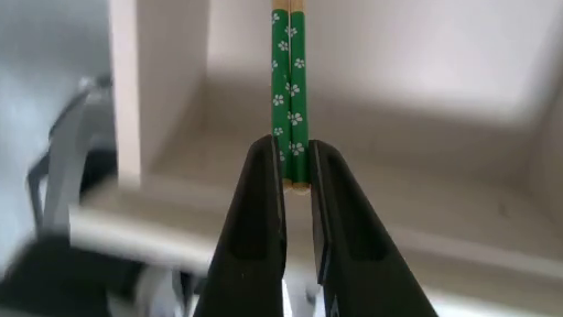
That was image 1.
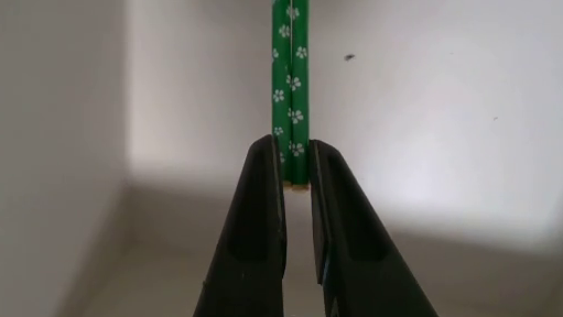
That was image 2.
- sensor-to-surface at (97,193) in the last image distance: 0.223 m
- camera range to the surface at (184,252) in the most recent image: 0.278 m
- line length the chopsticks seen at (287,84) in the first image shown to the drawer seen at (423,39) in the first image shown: 0.238 m
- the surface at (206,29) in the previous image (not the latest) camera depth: 0.344 m
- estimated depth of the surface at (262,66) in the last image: 0.237 m
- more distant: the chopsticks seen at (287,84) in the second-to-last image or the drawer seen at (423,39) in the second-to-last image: The drawer
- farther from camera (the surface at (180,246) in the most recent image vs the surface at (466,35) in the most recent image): The surface at (180,246) in the most recent image
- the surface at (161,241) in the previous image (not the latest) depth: 0.254 m
